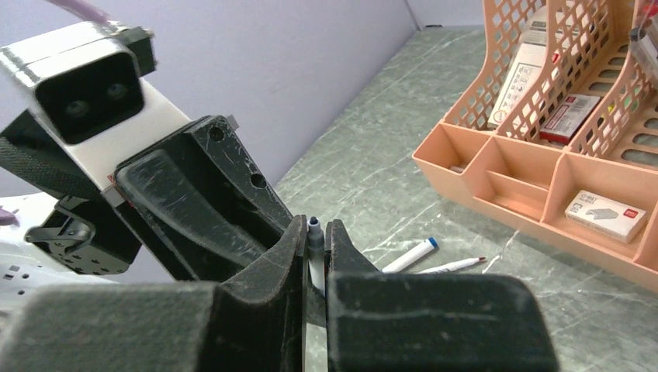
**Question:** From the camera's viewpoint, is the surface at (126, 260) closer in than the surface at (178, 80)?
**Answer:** Yes

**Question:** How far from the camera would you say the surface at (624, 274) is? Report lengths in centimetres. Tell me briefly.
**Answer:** The surface at (624, 274) sits about 30.6 cm away.

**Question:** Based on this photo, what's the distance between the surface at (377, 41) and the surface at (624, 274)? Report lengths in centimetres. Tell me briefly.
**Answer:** About 68.3 cm apart.

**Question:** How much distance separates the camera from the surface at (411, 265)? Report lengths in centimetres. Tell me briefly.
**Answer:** Estimated at 45.2 cm.

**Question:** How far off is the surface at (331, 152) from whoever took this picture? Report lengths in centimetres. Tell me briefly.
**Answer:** Its depth is about 72.7 cm.

